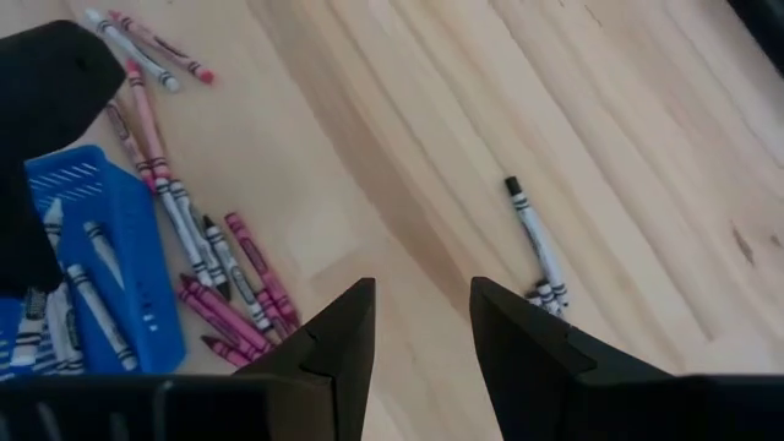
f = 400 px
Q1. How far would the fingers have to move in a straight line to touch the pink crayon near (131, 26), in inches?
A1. about 12.2 in

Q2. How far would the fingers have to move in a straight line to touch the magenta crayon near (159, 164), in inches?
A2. about 9.7 in

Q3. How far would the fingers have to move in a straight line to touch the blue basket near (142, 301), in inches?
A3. about 7.7 in

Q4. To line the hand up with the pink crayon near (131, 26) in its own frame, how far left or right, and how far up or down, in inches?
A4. 7.7 in to the left and 3.5 in up

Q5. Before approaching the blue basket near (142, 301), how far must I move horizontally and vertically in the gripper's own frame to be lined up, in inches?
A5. 6.0 in to the left and 2.6 in down

